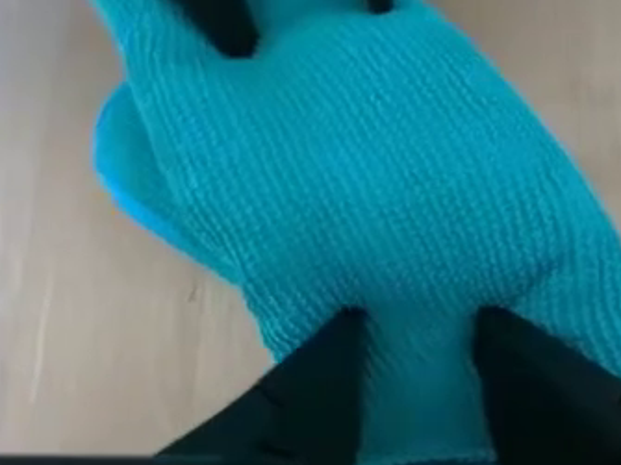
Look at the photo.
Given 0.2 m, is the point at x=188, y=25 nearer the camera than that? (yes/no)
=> Yes.
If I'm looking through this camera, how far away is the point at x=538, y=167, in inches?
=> 3.8 in.
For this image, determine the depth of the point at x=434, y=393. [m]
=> 0.097 m.
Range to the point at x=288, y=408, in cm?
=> 6.9 cm.
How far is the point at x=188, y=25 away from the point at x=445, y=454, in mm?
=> 89 mm.
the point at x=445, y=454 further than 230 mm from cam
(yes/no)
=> No.
